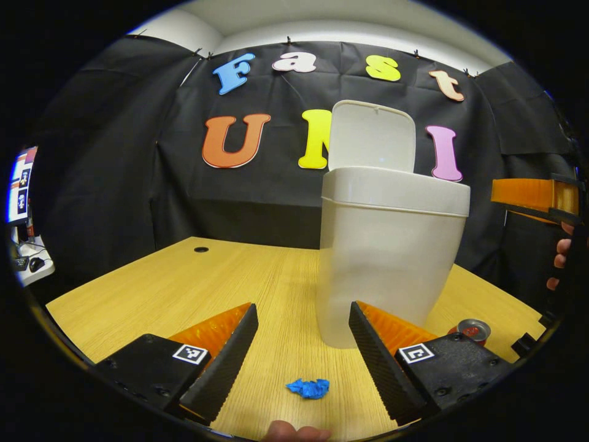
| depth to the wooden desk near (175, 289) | 333 millimeters |
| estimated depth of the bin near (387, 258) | 186 millimeters |
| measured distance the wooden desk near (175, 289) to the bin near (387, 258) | 397 millimeters |
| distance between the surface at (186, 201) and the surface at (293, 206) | 475 millimeters |
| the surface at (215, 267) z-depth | 472 millimeters |
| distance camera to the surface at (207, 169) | 742 millimeters |
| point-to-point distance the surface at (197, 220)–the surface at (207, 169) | 250 millimeters |
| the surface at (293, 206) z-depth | 724 millimeters |
